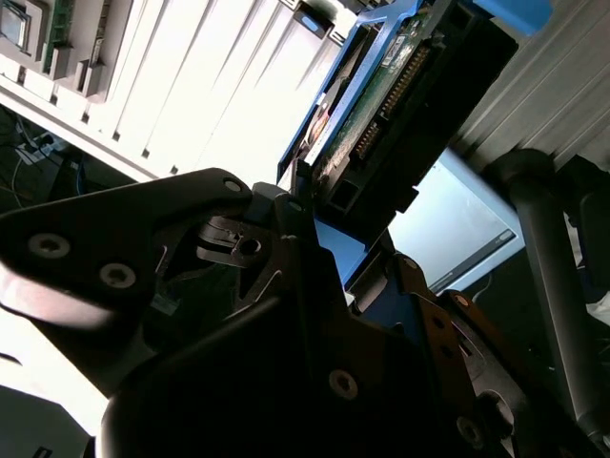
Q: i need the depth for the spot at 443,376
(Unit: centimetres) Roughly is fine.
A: 8 centimetres
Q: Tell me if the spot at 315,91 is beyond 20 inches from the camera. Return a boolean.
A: False
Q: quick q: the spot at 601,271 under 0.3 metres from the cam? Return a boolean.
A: False
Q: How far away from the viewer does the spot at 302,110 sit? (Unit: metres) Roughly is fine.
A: 0.42 metres
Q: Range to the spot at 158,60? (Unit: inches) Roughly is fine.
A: 16 inches
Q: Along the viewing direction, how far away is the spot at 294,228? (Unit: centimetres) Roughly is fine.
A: 11 centimetres
